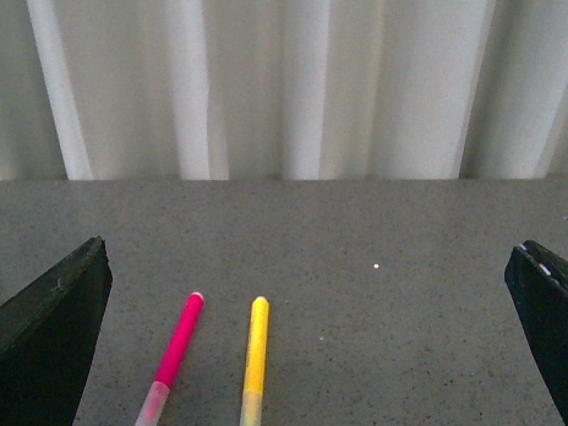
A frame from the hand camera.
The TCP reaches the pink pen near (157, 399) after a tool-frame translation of 9 centimetres to the left, 28 centimetres down and 14 centimetres forward.
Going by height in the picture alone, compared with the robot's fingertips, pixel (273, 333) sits lower.
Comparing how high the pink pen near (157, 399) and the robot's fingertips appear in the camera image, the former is lower.
